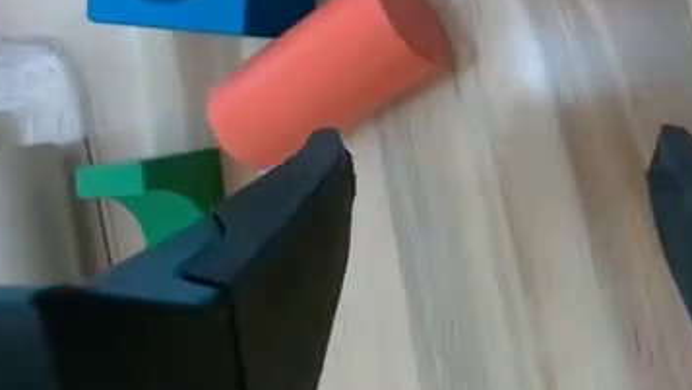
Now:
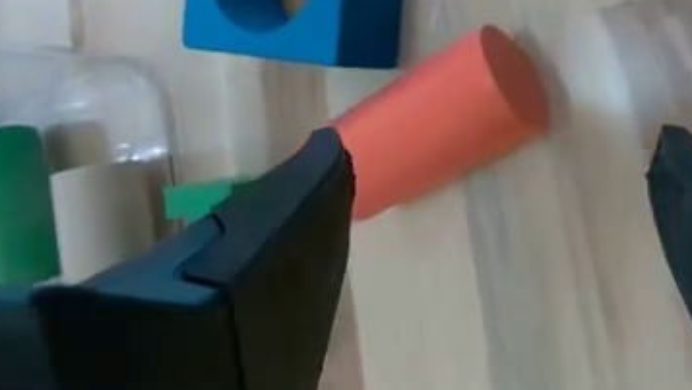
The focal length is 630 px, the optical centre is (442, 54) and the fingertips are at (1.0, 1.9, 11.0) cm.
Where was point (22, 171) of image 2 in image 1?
out of view
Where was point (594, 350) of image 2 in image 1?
[512, 316]
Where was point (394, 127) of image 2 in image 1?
[290, 74]
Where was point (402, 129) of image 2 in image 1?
[298, 75]
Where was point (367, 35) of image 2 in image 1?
[279, 3]
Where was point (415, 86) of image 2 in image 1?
[310, 32]
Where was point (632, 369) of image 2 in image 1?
[551, 332]
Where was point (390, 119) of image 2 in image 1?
[286, 66]
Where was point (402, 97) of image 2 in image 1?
[298, 46]
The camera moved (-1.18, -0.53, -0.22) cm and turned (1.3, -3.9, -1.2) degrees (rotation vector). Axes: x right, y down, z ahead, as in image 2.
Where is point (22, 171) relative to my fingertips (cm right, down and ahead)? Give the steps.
Same point in image 1: out of view, so can't triangulate
Depth ≈ 23.7 cm
Right of the camera ≈ -16.0 cm
Down from the camera ≈ 4.5 cm
Offset = (right, down, depth) − fingertips = (-16.0, 4.5, 23.7) − (1.0, 1.9, 11.0) = (-17.0, 2.6, 12.7) cm
Would the fingertips close on that exact spot? no
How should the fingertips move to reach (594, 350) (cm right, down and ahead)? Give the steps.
Same point in image 1: (512, 316)
Lens distortion: small
With the camera's turn undone = (512, 316) rotated by (-1.3, 3.9, 1.2) degrees = (551, 337)
Shift in x = 551 − 594 = -43 px
Pixels from centre = 551 − 442 = 109 px
Depth = (focal length × move right − pixels from centre × move ahead) ÷ shift = (630 × (-1.18) − 109 × (-0.22)) ÷ (-43) = (-743.4 − (-23.98)) ÷ (-43) = -719.42 ÷ (-43) = 16.7 cm
Right of the camera = (x − centre x) × depth ÷ focal length = (594 − 442) × 16.7 ÷ 630 = 4.0 cm
Down from the camera = (y − centre y) × depth ÷ focal length = (350 − 54) × 16.7 ÷ 630 = 7.8 cm
Offset = (right, down, depth) − fingertips = (4.0, 7.8, 16.7) − (1.0, 1.9, 11.0) = (3.0, 5.9, 5.7) cm
Would the fingertips close on that exact spot? no
